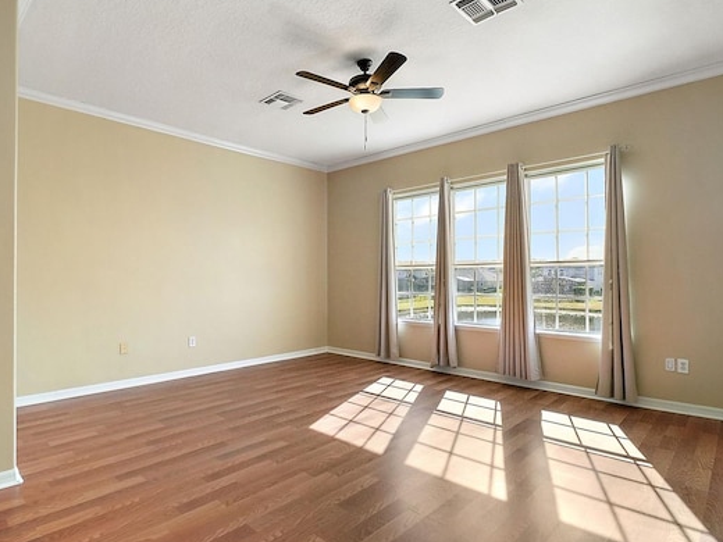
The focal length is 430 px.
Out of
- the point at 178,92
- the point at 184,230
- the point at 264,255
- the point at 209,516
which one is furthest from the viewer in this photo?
the point at 264,255

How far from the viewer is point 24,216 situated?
3946mm

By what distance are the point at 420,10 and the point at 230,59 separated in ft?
5.14

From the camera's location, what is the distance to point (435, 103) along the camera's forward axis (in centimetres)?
451

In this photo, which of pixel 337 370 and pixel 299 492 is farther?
pixel 337 370

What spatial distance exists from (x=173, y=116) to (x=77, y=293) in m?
2.18

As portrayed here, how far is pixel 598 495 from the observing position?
2483mm

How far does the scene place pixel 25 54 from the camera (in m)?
3.32

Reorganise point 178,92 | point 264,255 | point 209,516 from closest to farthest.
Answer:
point 209,516 < point 178,92 < point 264,255

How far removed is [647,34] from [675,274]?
6.79ft

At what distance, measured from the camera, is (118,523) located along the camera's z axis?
6.77 ft

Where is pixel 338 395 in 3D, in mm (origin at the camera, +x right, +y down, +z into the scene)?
(-246, 1299, 4434)

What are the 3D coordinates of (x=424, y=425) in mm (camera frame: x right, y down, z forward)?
(518, 1285, 3555)

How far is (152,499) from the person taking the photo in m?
2.30

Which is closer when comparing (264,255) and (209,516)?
(209,516)

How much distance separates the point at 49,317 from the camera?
13.4ft

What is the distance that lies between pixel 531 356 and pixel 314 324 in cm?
334

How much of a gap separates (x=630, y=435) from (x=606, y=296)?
1359mm

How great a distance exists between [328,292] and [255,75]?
3.90 metres

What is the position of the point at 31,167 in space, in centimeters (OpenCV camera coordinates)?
(-323, -101, 401)

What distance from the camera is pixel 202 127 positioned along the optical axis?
5.04 m

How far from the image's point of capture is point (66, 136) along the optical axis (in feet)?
13.9

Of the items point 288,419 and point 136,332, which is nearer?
point 288,419
